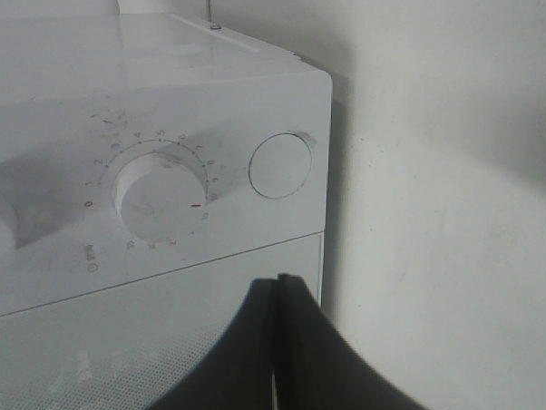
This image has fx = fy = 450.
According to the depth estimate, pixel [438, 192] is 7.6 inches from the camera.
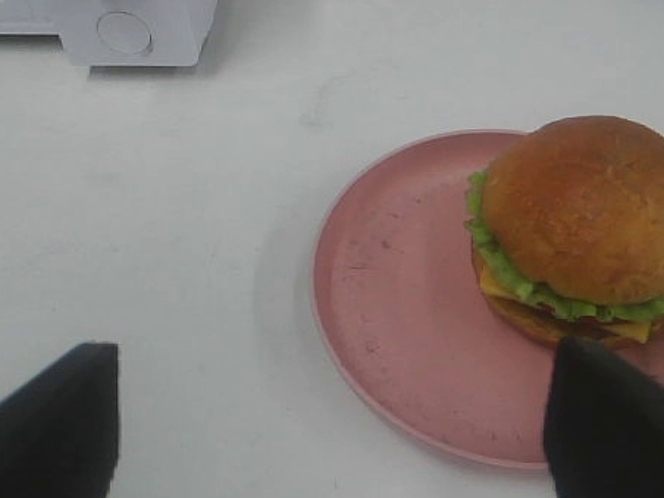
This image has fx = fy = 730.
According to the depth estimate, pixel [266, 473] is 14.2 inches from the camera.
